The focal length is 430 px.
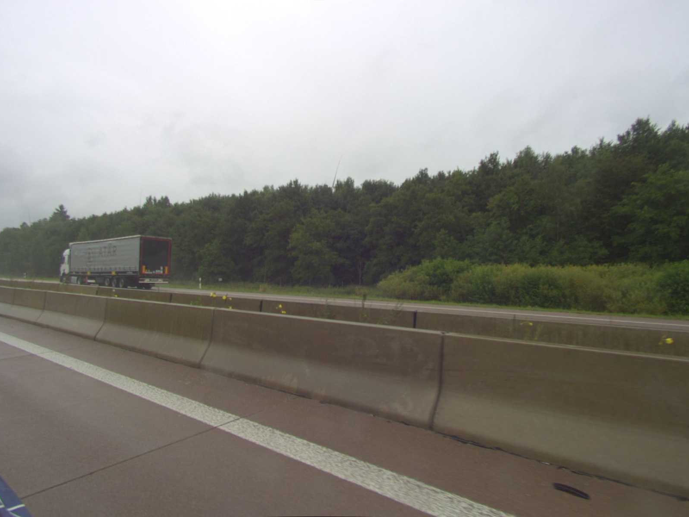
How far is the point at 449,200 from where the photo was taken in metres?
48.7

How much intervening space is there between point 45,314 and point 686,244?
134 ft

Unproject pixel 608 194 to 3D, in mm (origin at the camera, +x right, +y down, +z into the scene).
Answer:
(23179, -5527, 39113)

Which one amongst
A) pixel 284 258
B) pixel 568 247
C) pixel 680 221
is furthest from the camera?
pixel 284 258

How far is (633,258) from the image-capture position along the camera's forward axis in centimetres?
3547

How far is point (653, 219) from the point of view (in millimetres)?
34355

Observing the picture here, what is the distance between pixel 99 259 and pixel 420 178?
145 feet

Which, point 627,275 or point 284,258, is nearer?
point 627,275

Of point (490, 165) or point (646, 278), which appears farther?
point (490, 165)

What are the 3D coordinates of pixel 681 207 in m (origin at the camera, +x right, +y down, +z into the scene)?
(25.72, -3.82, 34.34)

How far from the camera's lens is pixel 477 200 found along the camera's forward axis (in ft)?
187

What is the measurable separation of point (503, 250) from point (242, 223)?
44.2m

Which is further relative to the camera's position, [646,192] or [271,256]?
[271,256]

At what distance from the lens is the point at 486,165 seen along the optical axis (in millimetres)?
58424

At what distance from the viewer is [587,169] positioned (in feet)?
162

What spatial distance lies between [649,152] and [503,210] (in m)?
13.7

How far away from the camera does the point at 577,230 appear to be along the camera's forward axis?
4282cm

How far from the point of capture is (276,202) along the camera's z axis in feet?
240

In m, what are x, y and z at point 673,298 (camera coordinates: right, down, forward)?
(15.29, 1.81, 20.90)

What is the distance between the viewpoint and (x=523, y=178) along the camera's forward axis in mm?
48916

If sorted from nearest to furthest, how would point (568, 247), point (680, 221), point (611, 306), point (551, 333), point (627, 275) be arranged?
point (551, 333) → point (611, 306) → point (627, 275) → point (680, 221) → point (568, 247)

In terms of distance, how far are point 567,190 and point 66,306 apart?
41.3 metres

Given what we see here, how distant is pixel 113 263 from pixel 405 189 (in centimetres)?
3585
